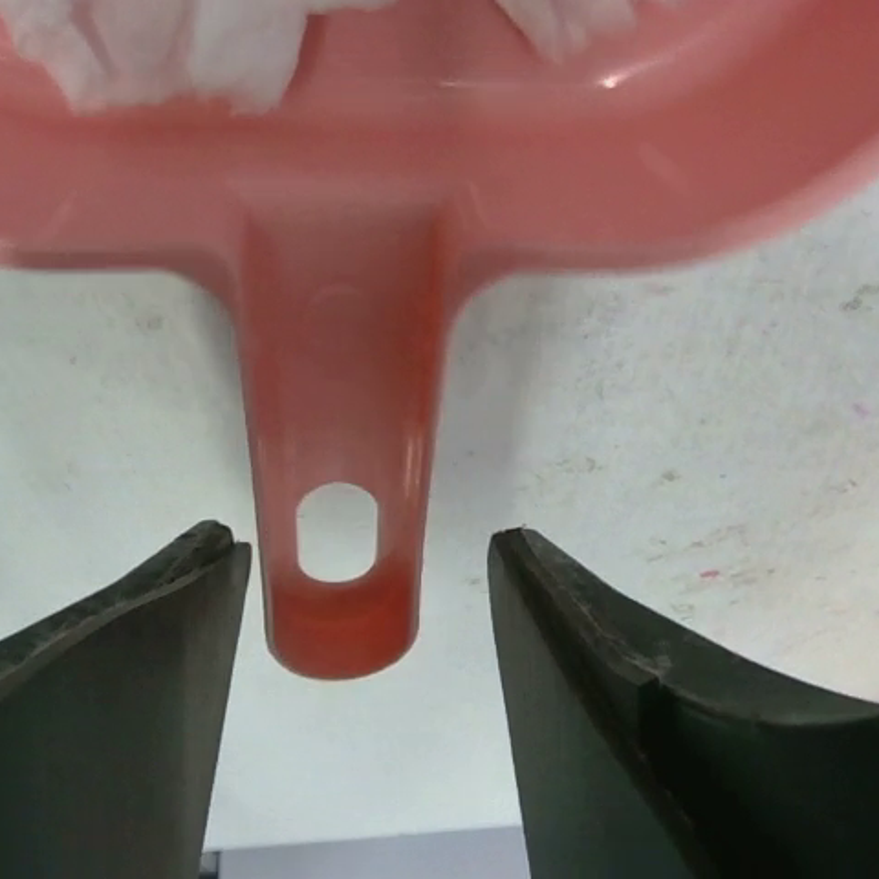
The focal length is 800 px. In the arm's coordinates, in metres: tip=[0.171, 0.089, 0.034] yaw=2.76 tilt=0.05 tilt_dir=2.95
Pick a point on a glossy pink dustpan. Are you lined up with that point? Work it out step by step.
Glossy pink dustpan: at (456, 163)
Where the gripper would land: (362, 535)
Gap right in the image ≈ 0.015 m
Gap up in the image ≈ 0.068 m
Image right, in the arm's axes = (cos(yaw), sin(yaw)) = (cos(2.76), sin(2.76)) = (-0.928, 0.372)
Image up, in the arm's axes = (-sin(yaw), cos(yaw)) = (-0.372, -0.928)
Move = gap right × image right + gap up × image up = 0.015 × (-0.928, 0.372) + 0.068 × (-0.372, -0.928) = (-0.039, -0.058) m
Target = tip + move = (0.171, 0.089) + (-0.039, -0.058) = (0.132, 0.031) m
Length of the move = √((-0.039)² + (-0.058)²) = 0.070 m
Lined up (within 0.02 m)? 0.070 ≥ 0.02, so no
